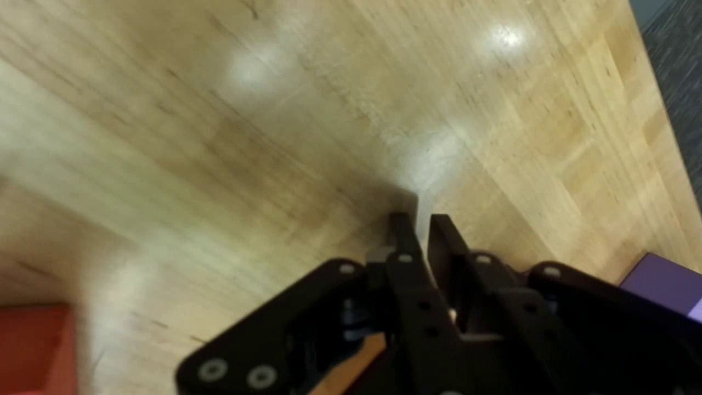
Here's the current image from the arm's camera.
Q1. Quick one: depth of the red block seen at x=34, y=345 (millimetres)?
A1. 109

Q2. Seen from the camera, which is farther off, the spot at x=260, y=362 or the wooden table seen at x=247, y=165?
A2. wooden table seen at x=247, y=165

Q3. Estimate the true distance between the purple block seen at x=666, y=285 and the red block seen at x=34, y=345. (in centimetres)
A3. 30.9

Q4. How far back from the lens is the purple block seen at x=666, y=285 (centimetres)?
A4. 24.5

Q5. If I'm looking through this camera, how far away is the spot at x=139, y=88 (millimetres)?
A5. 115

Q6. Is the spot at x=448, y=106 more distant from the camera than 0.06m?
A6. Yes

